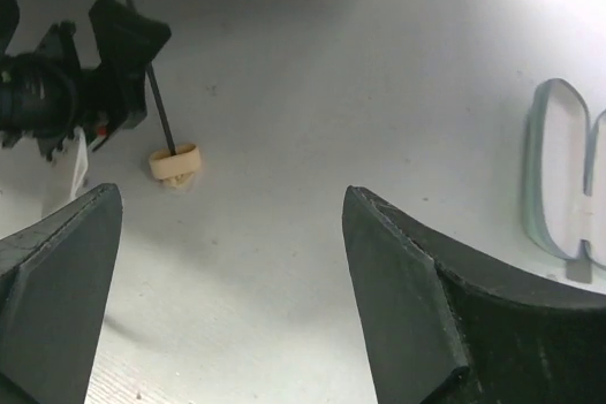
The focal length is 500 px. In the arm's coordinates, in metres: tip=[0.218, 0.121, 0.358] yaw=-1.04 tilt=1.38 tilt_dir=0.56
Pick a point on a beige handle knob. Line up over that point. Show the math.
Beige handle knob: pixel (174, 162)
Spot straight below the gripper: (281, 340)
Offset right in the picture ~ -0.111 m
Offset up in the picture ~ 0.184 m
Picture right, in the arm's axes = (cos(yaw), sin(yaw)) = (cos(-1.04), sin(-1.04)) = (0.506, -0.862)
Picture up, in the arm's axes = (-sin(yaw), cos(yaw)) = (0.862, 0.506)
Move = offset right * picture right + offset up * picture up = -0.111 * (0.506, -0.862) + 0.184 * (0.862, 0.506) = (0.102, 0.189) m
New position = tip + move = (0.218, 0.121) + (0.102, 0.189) = (0.320, 0.310) m
Length of the move = sqrt(0.102**2 + 0.189**2) = 0.215 m
Lined up before the move (within 0.02 m)? 0.215 >= 0.02, so no
